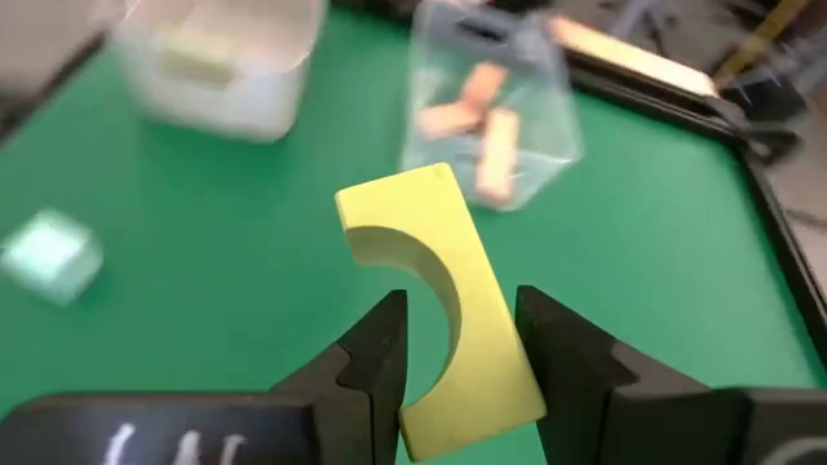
Q1. What's the actual width across the block at pixel (x=507, y=120) in centimetres? Roughly is fine. Number only.
A1. 3

Q2. Say the depth of the block at pixel (x=507, y=120). Answer in centimetres. Roughly is fine. Number only.
A2. 43

